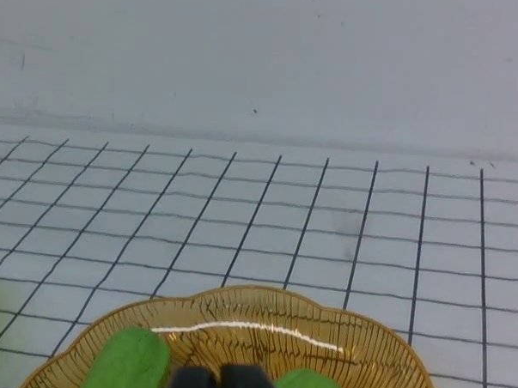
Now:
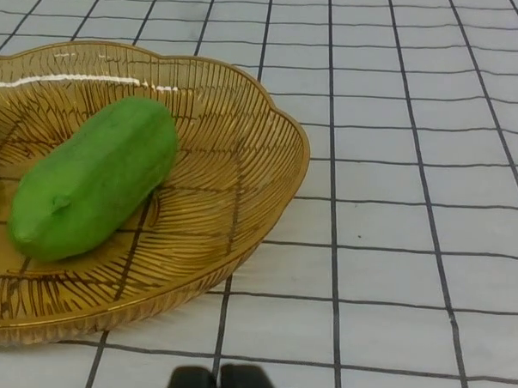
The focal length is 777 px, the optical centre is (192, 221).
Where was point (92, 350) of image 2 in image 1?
out of view
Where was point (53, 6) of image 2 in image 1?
[220, 210]
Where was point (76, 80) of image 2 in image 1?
[247, 327]
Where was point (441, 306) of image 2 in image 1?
out of view
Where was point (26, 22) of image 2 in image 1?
[196, 229]
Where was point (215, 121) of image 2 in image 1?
[373, 375]
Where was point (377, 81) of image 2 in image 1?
out of view
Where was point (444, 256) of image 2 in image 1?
out of view
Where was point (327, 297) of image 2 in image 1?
out of view
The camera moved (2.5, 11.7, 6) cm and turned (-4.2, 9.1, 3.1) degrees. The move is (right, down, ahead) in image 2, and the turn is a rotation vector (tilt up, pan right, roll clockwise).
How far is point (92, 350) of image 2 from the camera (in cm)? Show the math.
In image 1: out of view, so can't triangulate
Depth ≈ 32.1 cm
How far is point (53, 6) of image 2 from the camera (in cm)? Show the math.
In image 1: (220, 210)
Lens distortion: small
With the camera's turn undone = (220, 210) rotated by (4.2, -9.1, -3.1) degrees = (94, 154)
Shift in y = 154 - 6 = 148 px
Pixels from centre = 154 - 221 = -67 px
Depth = (focal length × move down - pixels from centre × move ahead) / shift = (777 × 11.7 - (-67) × 6) / 148 = (9090.9 - (-402)) / 148 = 9492.9 / 148 = 64.1 cm
